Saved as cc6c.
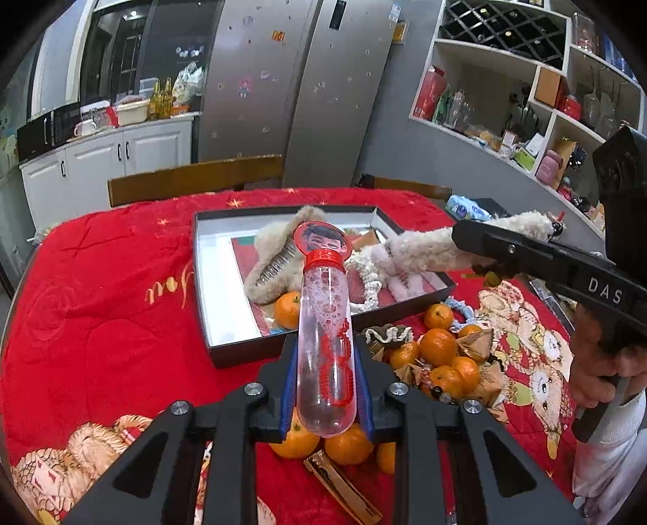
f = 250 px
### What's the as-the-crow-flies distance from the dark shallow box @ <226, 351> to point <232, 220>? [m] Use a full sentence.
Going straight from the dark shallow box @ <226, 351> to point <232, 220> covers 0.209m.

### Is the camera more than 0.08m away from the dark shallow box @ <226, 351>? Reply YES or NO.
YES

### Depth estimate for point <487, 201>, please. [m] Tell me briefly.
Point <487, 201> sits 0.748m from the camera.

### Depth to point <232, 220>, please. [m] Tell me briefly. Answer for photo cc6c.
Along the camera's viewing axis, point <232, 220> is 0.327m out.

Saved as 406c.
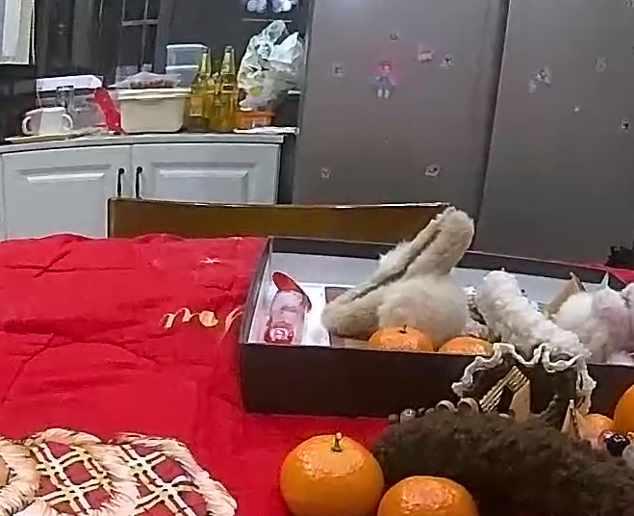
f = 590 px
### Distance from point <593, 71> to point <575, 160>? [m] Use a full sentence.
The segment joining point <575, 160> and point <593, 71> has a length of 0.235m.

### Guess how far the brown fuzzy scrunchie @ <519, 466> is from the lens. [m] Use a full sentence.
In this image, the depth of the brown fuzzy scrunchie @ <519, 466> is roughly 0.190m.

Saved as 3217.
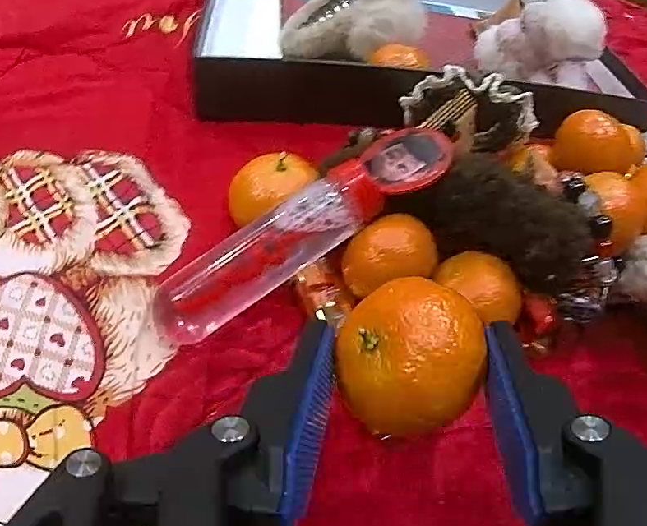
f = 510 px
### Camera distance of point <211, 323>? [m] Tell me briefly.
The camera sees point <211, 323> at a depth of 0.174m.

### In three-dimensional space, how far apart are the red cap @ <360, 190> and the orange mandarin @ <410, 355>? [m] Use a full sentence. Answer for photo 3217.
The orange mandarin @ <410, 355> lies at a distance from the red cap @ <360, 190> of about 0.086m.

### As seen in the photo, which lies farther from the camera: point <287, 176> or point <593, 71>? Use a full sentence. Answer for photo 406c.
Of point <287, 176> and point <593, 71>, the one farther from the camera is point <287, 176>.

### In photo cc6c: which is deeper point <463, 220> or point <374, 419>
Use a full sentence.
Checking point <463, 220> against point <374, 419>, the farther from the camera turns out to be point <463, 220>.

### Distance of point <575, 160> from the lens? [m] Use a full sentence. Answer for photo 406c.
Seen from the camera, point <575, 160> lies at a depth of 1.361m.

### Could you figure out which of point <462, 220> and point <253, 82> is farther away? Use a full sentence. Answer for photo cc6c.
Comparing how far point <462, 220> and point <253, 82> are from the camera, the farther is point <253, 82>.

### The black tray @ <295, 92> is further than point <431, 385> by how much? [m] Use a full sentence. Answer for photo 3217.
The depth gap between point <431, 385> and the farther black tray @ <295, 92> is 0.150m.

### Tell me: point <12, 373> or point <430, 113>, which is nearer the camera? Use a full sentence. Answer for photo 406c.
Comparing point <12, 373> with point <430, 113>, the nearer to the camera is point <12, 373>.

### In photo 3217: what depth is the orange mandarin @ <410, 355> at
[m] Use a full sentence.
Looking through the camera, the orange mandarin @ <410, 355> is about 0.106m away.

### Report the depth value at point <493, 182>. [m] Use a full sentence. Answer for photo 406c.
From the look of it, point <493, 182> is 1.373m from the camera.

